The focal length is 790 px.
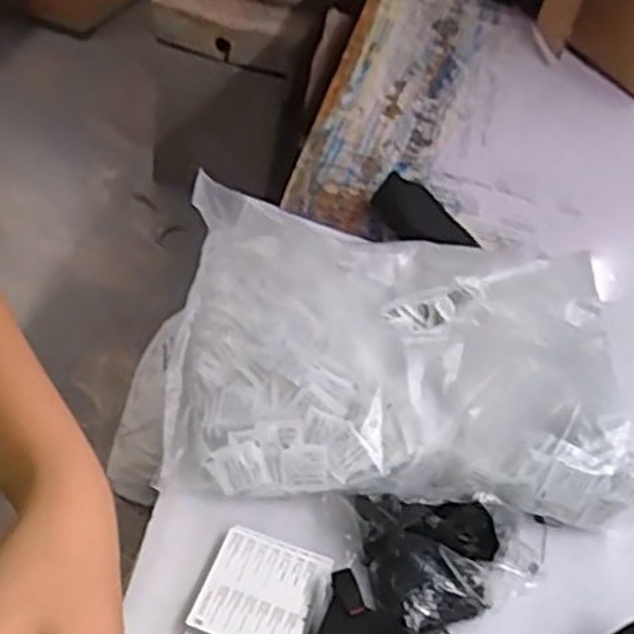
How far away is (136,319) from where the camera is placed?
207.9cm

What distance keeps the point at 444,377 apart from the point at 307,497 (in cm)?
15.8

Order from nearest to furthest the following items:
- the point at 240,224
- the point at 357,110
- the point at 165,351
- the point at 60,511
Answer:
the point at 60,511 < the point at 240,224 < the point at 357,110 < the point at 165,351

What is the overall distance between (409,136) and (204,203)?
505 mm

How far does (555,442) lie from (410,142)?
663 mm

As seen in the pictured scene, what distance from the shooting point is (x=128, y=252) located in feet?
7.300

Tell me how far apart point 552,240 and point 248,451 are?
62.9 cm

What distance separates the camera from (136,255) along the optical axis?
2200mm

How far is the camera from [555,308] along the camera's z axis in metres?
0.855

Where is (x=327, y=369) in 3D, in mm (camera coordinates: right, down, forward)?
(9, 48, 706)

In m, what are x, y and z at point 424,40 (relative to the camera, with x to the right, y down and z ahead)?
(0.185, -0.475, 1.549)

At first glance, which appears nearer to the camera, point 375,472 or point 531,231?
point 375,472

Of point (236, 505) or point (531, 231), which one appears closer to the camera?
point (236, 505)

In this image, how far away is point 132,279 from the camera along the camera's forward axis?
2.164 meters

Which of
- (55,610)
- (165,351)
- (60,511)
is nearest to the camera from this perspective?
(55,610)

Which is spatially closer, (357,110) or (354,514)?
(354,514)

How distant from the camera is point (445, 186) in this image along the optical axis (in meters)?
1.177

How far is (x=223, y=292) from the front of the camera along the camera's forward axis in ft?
2.584

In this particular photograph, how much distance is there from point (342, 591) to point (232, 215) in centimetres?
43.0

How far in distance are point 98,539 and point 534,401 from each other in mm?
511

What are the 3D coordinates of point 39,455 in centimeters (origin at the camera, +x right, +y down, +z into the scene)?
(-11.0, 5.4, 30.1)

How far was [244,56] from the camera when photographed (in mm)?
2192

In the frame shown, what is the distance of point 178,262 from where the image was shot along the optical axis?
6.917 ft
